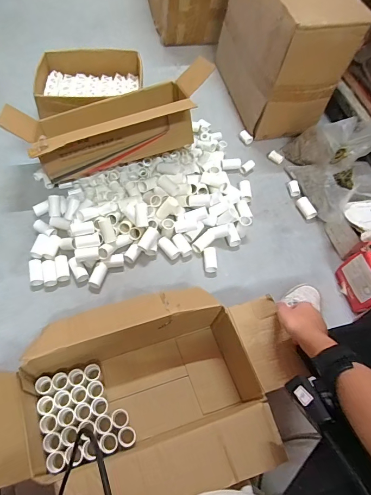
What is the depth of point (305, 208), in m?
0.90
